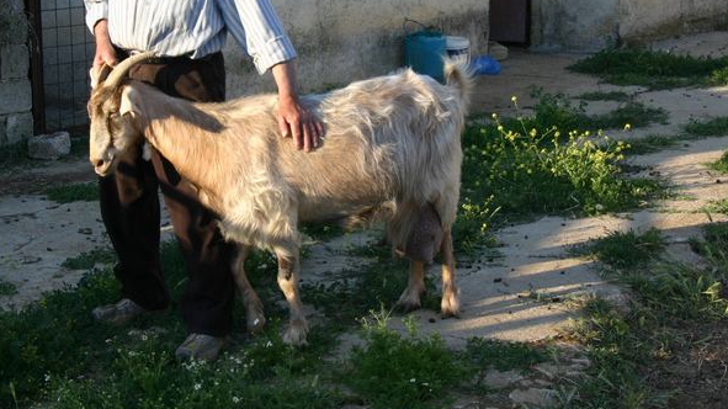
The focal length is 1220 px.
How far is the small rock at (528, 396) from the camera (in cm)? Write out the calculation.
Edges: (508, 395), (553, 397)
Real span ~ 17.1 cm
Span in the image = sqrt((553 - 508)**2 + (397 - 395)**2) = 45 px
Depth = focal length * real span / span in the image = 1220 * 17.1 / 45 = 463.6 cm
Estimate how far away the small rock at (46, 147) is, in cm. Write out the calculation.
Edges: (27, 150), (71, 143)
Real span ~ 32.0 cm
Span in the image = sqrt((71 - 27)**2 + (150 - 143)**2) = 45 px
Depth = focal length * real span / span in the image = 1220 * 32.0 / 45 = 867.6 cm
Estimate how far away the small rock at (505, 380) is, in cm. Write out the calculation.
Edges: (482, 378), (523, 380)
Real span ~ 16.7 cm
Span in the image = sqrt((523 - 482)**2 + (380 - 378)**2) = 41 px
Depth = focal length * real span / span in the image = 1220 * 16.7 / 41 = 496.9 cm
